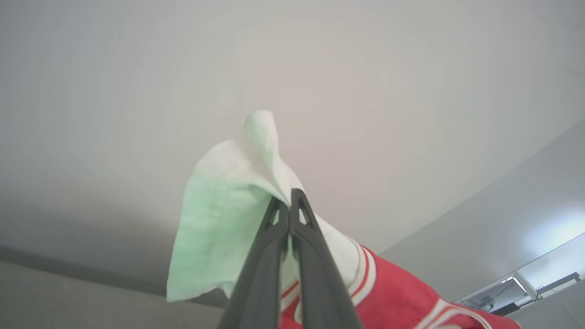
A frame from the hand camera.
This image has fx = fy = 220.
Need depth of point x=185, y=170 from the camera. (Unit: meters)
About 0.299 meters.
